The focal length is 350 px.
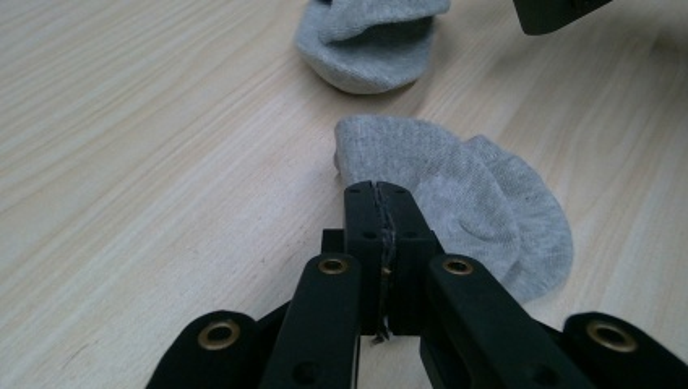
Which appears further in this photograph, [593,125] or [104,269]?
[593,125]

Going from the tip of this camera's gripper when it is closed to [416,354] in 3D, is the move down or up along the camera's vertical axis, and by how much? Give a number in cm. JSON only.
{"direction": "down", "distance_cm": 4.6}

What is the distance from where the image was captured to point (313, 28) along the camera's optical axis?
197 millimetres

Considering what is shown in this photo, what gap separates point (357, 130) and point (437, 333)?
0.067m

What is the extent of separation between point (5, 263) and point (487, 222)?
17.9 cm

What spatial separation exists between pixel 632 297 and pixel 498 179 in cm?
6.6

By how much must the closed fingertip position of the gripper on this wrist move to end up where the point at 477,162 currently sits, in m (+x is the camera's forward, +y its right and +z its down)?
(0.016, 0.040, -0.019)

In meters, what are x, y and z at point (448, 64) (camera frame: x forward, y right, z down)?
(0.199, 0.059, -0.074)

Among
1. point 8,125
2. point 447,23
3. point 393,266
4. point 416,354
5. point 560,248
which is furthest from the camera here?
point 447,23

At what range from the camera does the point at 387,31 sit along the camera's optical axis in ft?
0.649

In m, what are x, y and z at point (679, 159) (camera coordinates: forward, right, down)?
(0.168, 0.161, -0.017)

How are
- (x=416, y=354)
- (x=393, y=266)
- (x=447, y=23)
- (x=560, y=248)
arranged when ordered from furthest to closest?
(x=447, y=23)
(x=560, y=248)
(x=416, y=354)
(x=393, y=266)

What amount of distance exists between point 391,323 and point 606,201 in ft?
0.433

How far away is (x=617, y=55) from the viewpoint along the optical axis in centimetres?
20.8

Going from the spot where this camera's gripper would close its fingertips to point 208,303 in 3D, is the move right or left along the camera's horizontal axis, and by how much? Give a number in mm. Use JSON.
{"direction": "left", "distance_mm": 59}

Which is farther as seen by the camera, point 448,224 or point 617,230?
point 617,230

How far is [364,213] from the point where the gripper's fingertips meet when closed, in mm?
29

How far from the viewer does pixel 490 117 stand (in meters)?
0.179

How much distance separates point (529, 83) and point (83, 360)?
9.25 inches

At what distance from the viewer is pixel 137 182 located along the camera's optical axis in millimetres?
153

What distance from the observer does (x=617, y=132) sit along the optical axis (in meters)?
0.177

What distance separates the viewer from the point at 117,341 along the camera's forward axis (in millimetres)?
120

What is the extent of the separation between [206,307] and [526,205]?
0.132 m

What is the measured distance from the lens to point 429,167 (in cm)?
12.6

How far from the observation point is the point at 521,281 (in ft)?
0.392

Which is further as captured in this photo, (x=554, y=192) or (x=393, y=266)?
(x=554, y=192)

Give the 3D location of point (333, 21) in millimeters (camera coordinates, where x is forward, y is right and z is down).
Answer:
(182, -6, -90)
